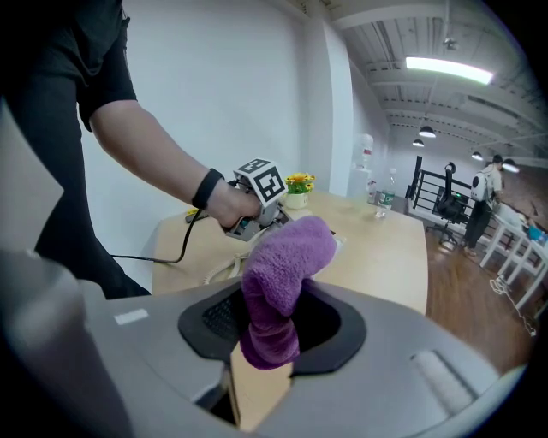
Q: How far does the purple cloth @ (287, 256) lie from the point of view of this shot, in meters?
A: 0.085m.
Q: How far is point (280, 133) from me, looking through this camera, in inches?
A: 36.6in.
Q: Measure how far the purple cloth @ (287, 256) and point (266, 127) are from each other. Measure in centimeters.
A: 100.9cm.
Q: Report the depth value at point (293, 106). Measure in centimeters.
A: 90.5cm.
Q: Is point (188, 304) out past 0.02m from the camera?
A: Yes.
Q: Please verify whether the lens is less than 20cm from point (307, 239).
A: Yes.
